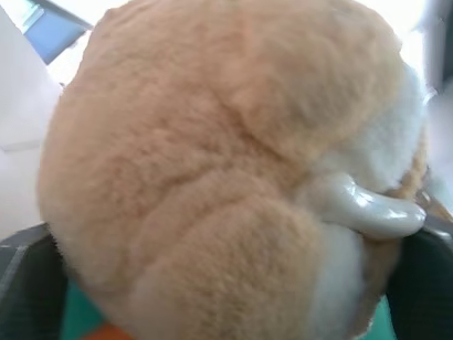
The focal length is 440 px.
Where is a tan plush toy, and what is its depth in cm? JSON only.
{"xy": [231, 170], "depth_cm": 7.2}
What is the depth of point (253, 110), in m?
0.07
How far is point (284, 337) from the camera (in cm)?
7.2
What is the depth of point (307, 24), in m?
0.07
